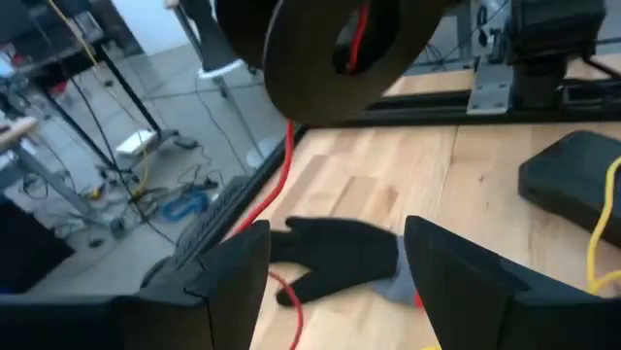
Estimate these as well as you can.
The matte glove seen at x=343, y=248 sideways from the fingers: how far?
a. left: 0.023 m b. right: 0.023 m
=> b
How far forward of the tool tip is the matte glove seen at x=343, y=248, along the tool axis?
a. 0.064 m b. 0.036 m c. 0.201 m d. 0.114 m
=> c
